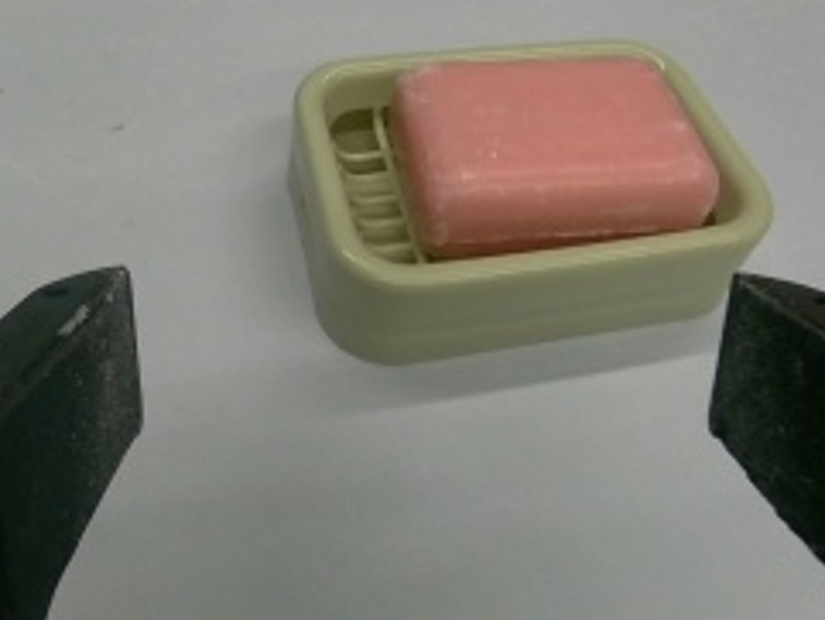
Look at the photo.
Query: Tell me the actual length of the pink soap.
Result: Approx. 7.6 cm.
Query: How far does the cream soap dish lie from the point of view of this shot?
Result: Approx. 18.3 cm.
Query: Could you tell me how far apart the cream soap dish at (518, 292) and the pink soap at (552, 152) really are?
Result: Approx. 3.6 cm.
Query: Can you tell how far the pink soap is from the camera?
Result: Approx. 18.5 cm.
